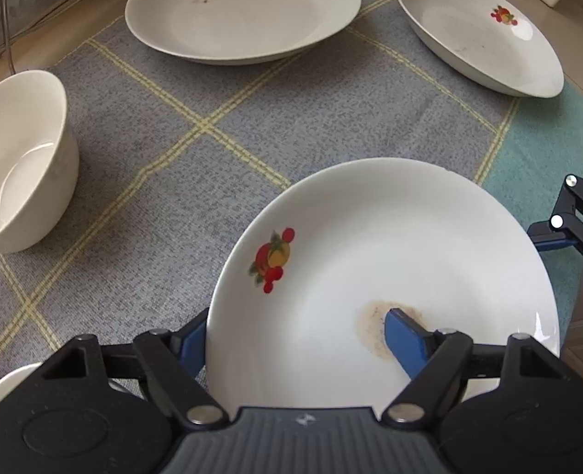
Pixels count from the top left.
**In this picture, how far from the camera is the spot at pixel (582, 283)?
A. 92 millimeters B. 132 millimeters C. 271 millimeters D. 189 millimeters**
D. 189 millimeters

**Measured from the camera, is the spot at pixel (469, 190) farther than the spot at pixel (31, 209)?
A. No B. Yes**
B. Yes

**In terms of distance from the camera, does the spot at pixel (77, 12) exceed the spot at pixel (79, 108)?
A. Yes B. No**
A. Yes

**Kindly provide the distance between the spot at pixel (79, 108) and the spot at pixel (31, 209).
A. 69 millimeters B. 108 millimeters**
B. 108 millimeters

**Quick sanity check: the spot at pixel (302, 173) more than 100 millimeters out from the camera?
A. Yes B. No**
A. Yes

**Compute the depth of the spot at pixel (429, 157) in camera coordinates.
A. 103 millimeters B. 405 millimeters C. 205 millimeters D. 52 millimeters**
C. 205 millimeters

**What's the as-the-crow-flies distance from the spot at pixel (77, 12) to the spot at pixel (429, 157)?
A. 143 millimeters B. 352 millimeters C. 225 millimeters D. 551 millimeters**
B. 352 millimeters

